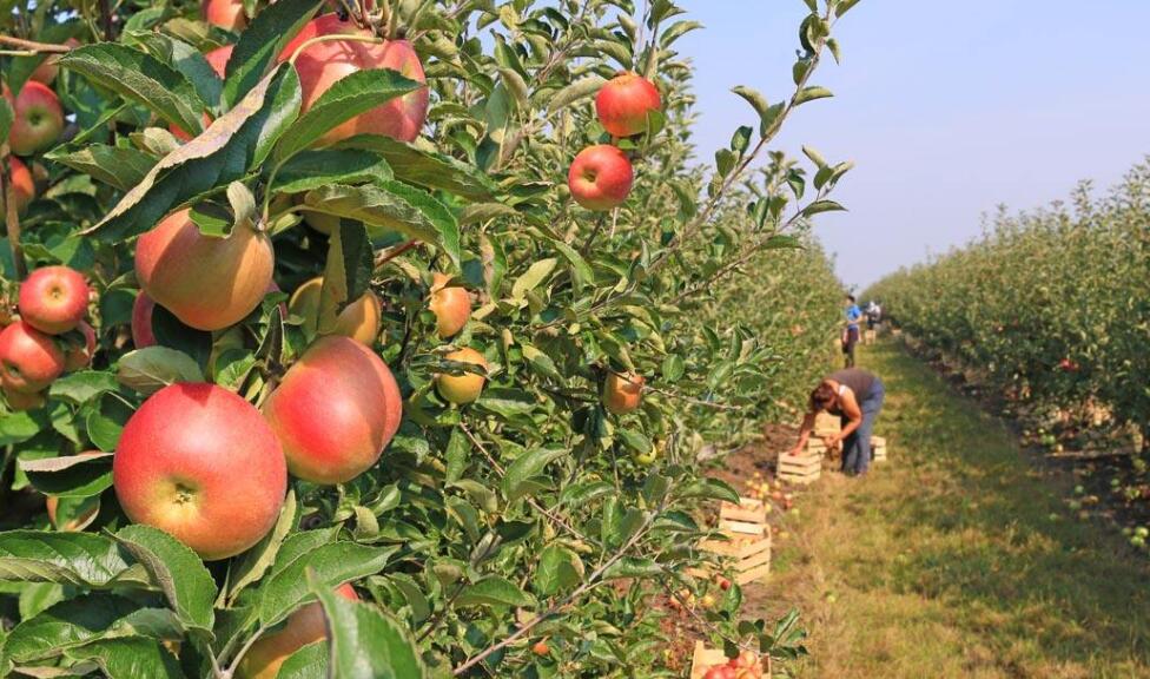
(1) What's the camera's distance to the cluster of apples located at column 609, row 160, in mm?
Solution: 1102
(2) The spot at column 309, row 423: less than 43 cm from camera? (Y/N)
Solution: N.
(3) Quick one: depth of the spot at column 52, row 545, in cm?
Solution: 67.5
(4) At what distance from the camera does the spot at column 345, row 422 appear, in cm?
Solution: 71.6
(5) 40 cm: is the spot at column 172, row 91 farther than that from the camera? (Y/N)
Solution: Y.
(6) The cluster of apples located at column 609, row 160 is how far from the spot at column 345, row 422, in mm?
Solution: 475
